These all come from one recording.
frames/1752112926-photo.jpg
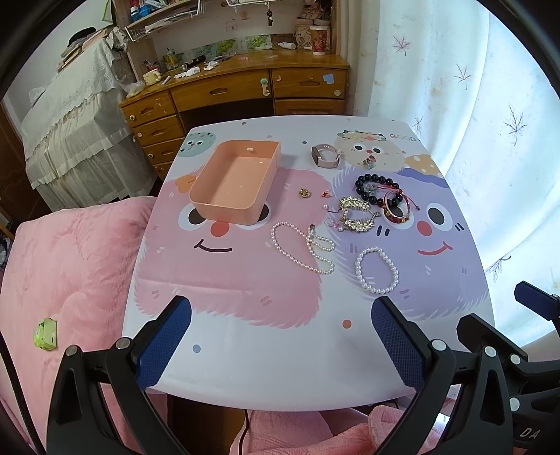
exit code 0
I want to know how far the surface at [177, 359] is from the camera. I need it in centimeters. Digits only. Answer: 25.5
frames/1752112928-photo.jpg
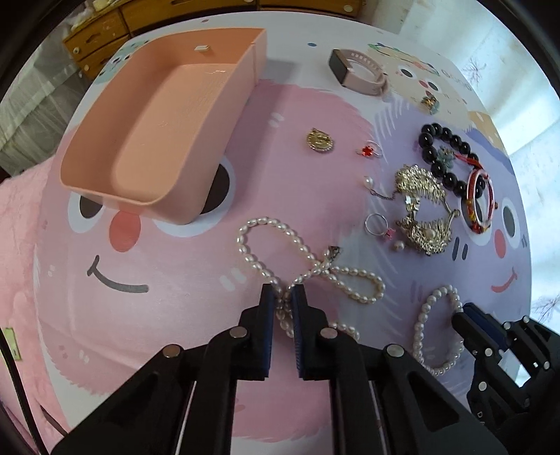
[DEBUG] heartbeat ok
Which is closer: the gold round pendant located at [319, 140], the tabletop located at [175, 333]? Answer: tabletop
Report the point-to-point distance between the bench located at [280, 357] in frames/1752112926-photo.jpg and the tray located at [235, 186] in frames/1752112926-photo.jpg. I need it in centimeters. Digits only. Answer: 31.4
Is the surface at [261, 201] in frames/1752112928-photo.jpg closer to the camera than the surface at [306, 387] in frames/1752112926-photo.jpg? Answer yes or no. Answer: Yes
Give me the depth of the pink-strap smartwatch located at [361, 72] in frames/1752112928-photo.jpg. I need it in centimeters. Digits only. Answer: 17.3
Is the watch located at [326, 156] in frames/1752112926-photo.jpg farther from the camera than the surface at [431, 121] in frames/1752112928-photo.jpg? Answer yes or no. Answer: Yes
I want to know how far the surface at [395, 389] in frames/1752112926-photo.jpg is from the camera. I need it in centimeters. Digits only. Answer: 20.8
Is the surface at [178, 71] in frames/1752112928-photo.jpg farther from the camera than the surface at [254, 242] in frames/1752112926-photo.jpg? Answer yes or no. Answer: No
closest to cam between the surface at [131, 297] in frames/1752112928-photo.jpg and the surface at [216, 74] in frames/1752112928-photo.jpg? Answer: surface at [131, 297] in frames/1752112928-photo.jpg
